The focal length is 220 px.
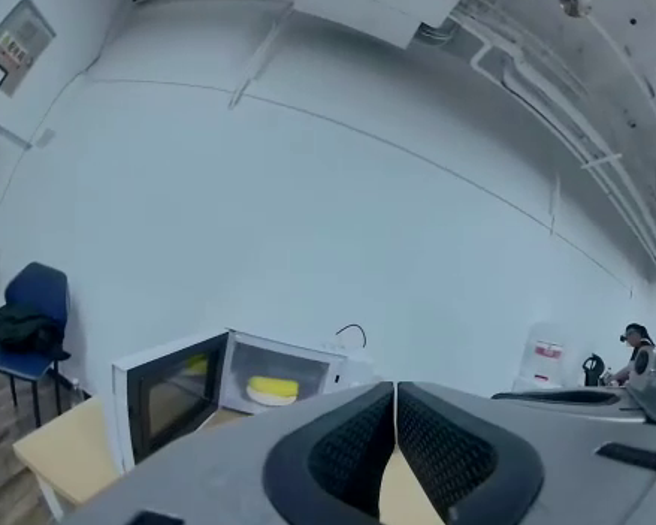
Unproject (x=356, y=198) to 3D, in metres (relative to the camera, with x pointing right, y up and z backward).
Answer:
(0.142, 0.343, -1.176)

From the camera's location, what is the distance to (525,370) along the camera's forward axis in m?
1.126

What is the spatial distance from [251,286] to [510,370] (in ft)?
6.014

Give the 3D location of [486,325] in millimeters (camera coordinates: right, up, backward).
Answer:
(1029, -425, -1213)

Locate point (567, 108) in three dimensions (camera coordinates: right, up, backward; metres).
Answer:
(1.462, 1.069, -0.771)

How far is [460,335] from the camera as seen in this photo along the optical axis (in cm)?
118.9

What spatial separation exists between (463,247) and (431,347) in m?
0.658

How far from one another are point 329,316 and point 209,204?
810 millimetres

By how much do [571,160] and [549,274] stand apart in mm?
1521

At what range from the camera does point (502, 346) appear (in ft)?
4.002

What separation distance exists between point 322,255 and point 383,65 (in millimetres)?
1379

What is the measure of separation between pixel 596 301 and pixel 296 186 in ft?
10.808

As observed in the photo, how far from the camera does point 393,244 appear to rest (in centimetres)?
118.1

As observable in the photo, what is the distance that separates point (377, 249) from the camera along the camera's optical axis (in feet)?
3.841

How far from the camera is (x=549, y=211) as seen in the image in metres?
1.339

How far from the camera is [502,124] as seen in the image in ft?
4.374

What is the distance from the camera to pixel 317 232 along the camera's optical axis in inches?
45.09

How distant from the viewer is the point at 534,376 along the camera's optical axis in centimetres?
101.3

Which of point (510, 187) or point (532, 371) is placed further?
point (510, 187)

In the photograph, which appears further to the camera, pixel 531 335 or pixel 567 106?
pixel 531 335
